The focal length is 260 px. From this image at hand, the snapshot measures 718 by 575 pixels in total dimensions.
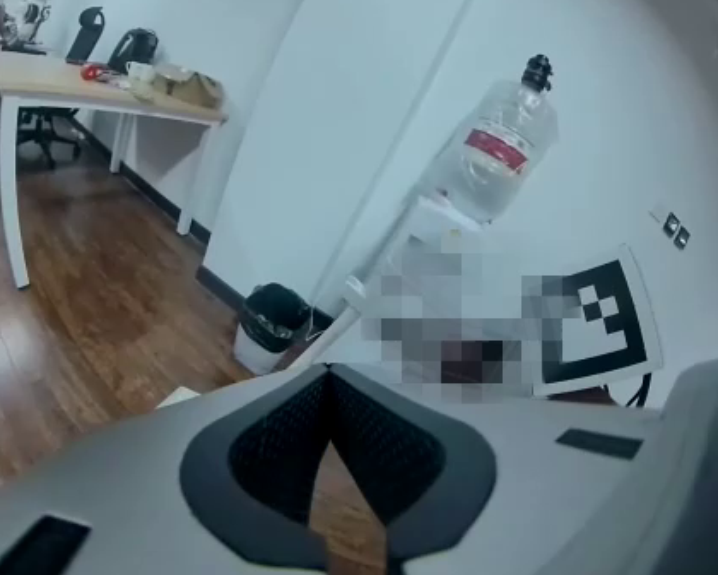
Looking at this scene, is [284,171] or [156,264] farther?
[156,264]

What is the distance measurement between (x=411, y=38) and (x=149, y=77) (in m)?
1.38

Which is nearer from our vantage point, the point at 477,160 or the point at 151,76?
the point at 477,160

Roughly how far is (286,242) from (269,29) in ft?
3.42

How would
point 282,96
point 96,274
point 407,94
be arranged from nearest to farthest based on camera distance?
point 407,94
point 282,96
point 96,274

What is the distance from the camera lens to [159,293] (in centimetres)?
95.0

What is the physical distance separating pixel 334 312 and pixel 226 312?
20.67 inches

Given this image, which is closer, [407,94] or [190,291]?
[407,94]

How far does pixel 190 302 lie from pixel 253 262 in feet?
1.17

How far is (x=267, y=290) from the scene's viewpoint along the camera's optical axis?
960 millimetres

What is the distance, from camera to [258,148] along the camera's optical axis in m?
0.81

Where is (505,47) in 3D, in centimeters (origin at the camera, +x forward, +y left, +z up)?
(67.1, -61.3, 88.6)

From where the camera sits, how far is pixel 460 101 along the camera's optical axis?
809mm

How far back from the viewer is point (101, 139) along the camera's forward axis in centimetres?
126.6

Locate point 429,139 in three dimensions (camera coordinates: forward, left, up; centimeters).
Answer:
(89.7, -29.5, 56.9)

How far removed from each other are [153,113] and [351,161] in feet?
2.65

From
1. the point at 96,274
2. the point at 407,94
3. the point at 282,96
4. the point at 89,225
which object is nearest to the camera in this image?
the point at 407,94

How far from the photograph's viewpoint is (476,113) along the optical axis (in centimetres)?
68.9

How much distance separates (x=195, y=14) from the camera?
761 millimetres

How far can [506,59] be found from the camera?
693mm

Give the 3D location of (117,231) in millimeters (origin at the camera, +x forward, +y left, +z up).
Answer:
(995, 1262, 229)

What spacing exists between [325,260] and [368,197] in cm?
30.0

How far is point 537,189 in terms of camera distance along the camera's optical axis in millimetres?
892
